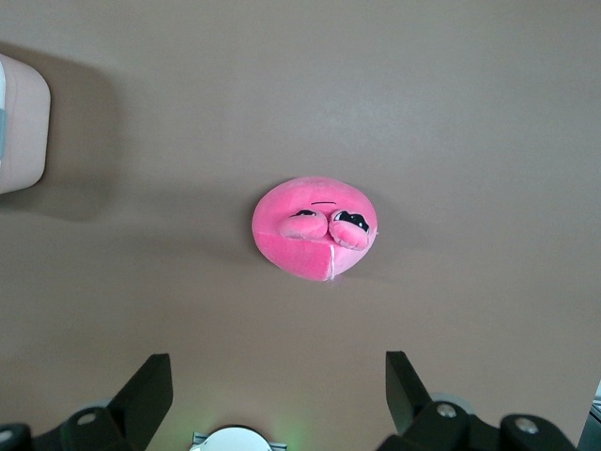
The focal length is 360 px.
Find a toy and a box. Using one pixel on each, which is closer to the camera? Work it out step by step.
Toy: pixel (315, 240), depth: about 47.1 cm
Box: pixel (22, 137), depth: about 54.7 cm
Compare the depths: 47.1 < 54.7
Answer: toy
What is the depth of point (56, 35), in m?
0.562
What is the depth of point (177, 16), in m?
0.559
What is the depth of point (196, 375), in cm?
68.8
